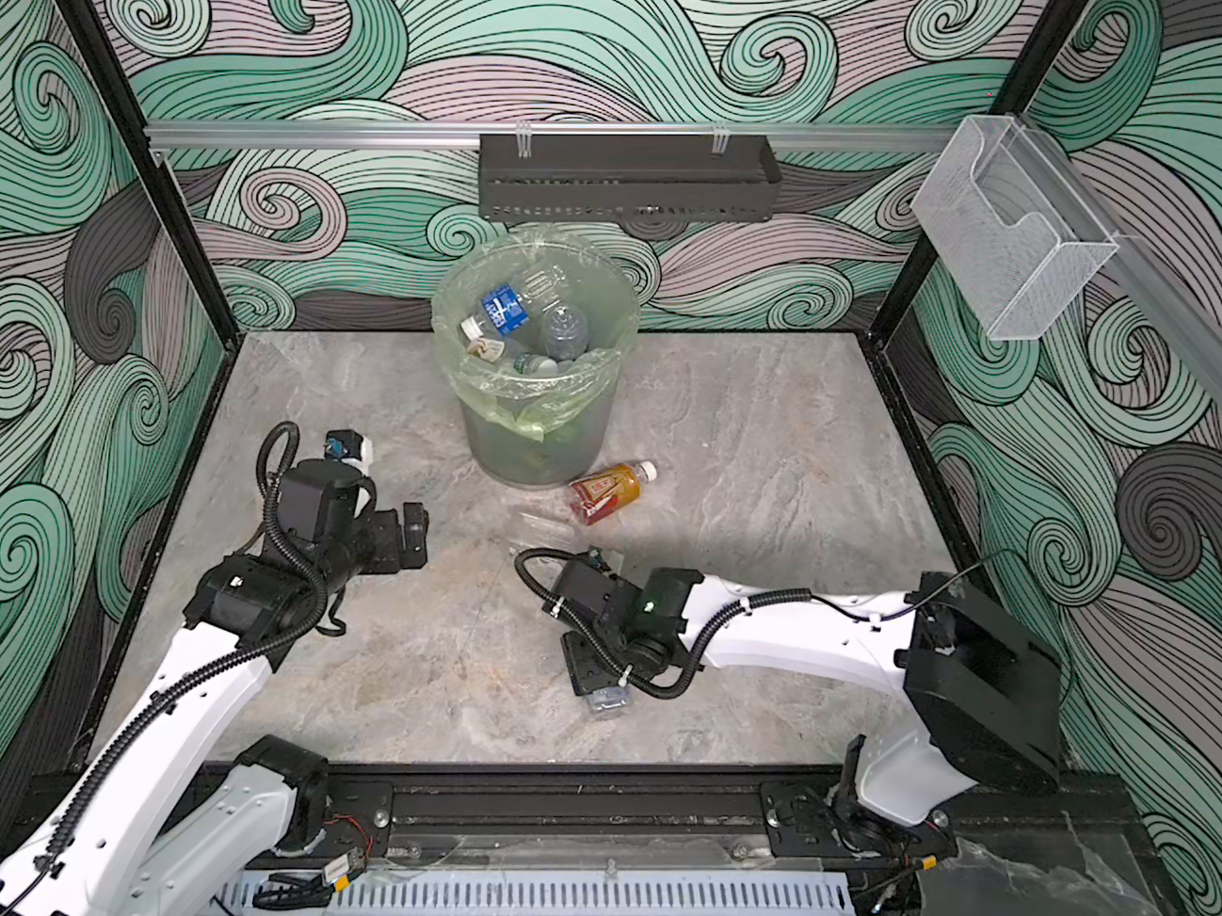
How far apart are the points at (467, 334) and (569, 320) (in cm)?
14.3
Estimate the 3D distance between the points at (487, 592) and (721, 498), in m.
0.373
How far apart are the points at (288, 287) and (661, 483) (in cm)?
71.9
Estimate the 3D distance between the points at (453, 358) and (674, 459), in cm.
42.7
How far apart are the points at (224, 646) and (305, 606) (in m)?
0.064
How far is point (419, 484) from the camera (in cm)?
103.7
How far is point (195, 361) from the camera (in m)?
1.167
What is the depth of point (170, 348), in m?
1.085
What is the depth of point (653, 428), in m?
1.103
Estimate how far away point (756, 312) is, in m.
1.248
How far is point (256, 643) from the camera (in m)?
0.495
